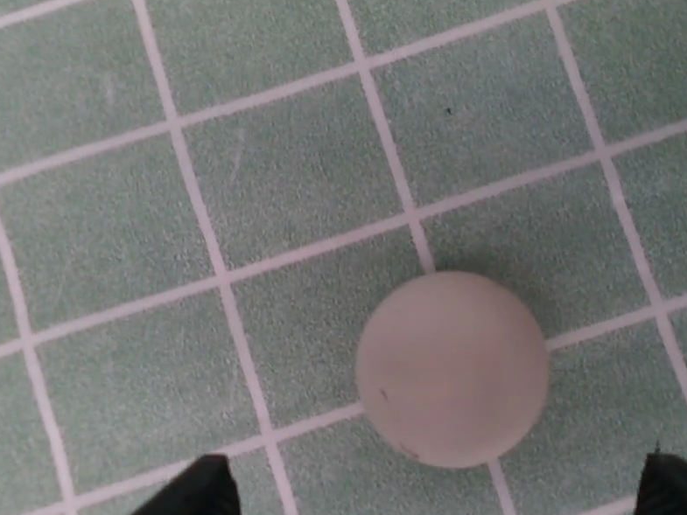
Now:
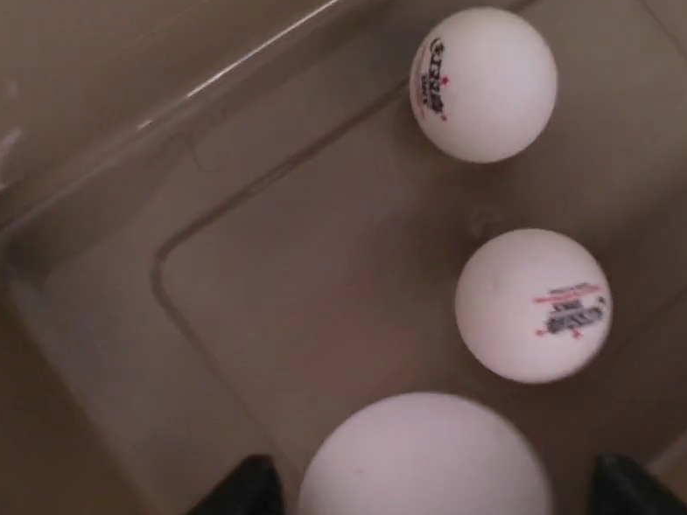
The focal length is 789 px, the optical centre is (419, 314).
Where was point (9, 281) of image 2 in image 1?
out of view
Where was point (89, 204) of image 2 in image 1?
out of view
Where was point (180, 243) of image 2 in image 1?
out of view
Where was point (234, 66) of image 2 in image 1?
out of view
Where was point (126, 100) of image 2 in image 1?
out of view
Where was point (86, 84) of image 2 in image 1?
out of view
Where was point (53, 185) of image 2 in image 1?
out of view
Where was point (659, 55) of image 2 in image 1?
out of view
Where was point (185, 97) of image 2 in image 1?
out of view
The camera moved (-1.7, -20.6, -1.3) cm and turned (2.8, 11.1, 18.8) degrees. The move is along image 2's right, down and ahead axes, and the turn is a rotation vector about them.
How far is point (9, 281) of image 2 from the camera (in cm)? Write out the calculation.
Match in image 1: out of view, so can't triangulate
Depth ≈ 22.5 cm
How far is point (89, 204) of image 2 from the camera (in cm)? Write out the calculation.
Match in image 1: out of view, so can't triangulate
Depth ≈ 23.0 cm
